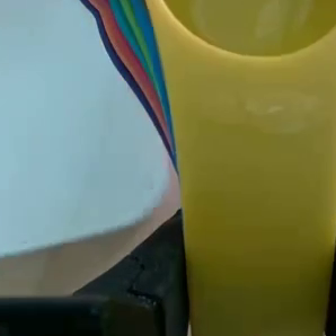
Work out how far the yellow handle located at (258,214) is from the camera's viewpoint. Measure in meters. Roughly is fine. Looks like 0.07 m.
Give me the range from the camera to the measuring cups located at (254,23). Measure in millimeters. I'd estimate 74 mm.
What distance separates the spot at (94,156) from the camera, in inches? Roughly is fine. That's 10 in.
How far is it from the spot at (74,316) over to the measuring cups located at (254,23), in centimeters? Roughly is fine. Just about 6 cm.
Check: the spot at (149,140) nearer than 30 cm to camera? yes
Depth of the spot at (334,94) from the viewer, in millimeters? The camera is 65 mm from the spot at (334,94).
